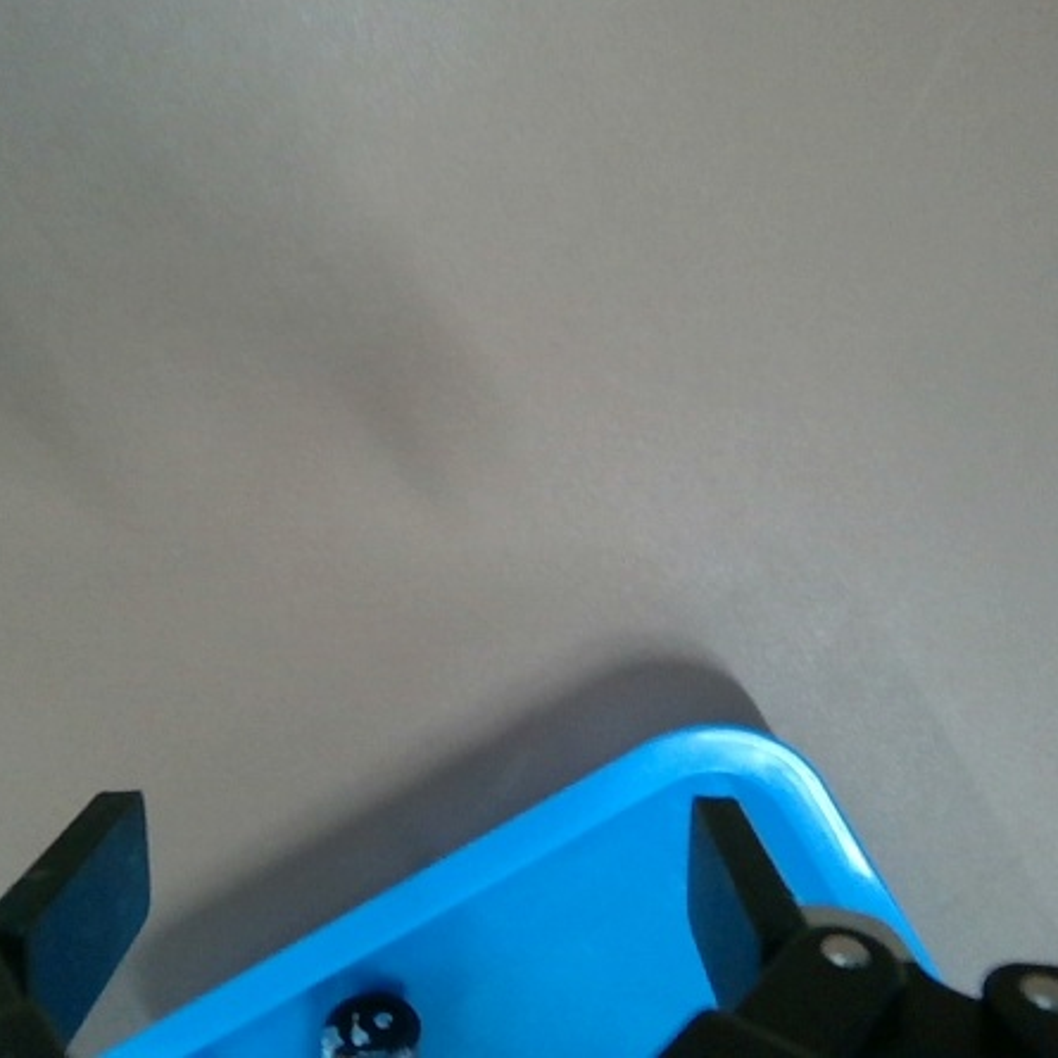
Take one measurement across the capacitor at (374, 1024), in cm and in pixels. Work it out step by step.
Actual span: about 2.9 cm
Edge pixels: (326, 1024), (419, 1024)
Span in the image = 419 - 326 = 93 px
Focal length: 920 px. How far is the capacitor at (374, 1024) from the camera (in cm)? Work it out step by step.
Distance from the camera = focal length * actual span / span in the image = 920 * 2.9 / 93 = 28.7 cm
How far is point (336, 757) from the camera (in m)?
0.284
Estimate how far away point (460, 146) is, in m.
0.249
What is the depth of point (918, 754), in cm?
28.6
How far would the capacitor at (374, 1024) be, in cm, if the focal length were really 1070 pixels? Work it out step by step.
Distance from the camera = focal length * actual span / span in the image = 1070 * 2.9 / 93 = 33.4 cm
